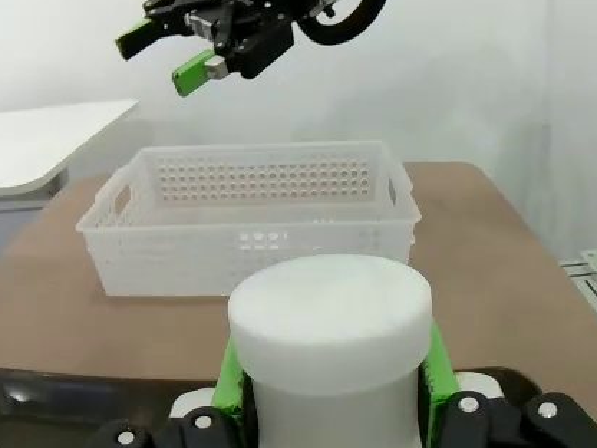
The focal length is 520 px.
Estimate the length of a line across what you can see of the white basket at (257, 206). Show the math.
Physical size ≈ 29.3 cm
Opposite edges: (78, 225), (419, 213)
Apparent size = √((419 - 78)² + (225 - 213)²) = 341 px
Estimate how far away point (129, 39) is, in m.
0.423
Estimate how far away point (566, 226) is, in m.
1.474
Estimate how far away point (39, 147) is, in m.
0.865
